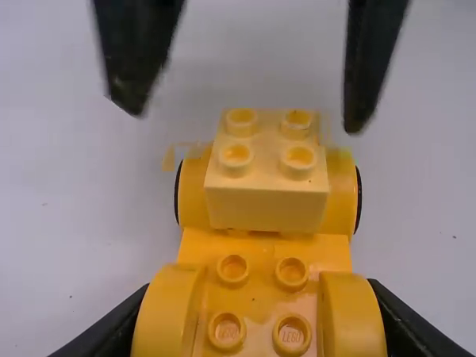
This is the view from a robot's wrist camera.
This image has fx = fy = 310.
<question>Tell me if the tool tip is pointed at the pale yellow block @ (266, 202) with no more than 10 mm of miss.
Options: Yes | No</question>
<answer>No</answer>
